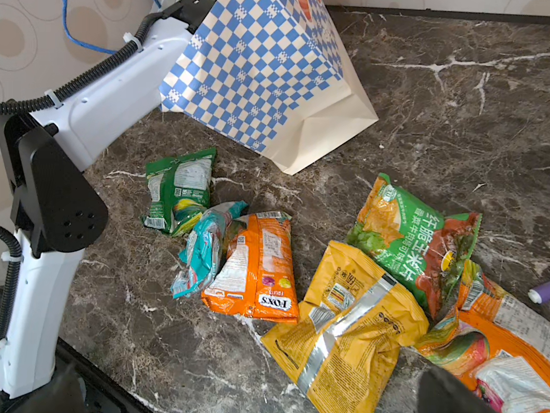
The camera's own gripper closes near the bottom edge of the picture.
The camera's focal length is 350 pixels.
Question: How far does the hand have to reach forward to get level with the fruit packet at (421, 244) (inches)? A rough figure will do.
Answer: 11 in

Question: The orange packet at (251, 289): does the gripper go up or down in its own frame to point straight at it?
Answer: Down

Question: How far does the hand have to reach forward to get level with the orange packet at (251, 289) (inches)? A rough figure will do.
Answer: 12 in

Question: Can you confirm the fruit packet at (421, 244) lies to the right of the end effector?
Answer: Yes

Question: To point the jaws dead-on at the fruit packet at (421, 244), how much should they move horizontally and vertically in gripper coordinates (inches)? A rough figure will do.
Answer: 8 in right, then 6 in down

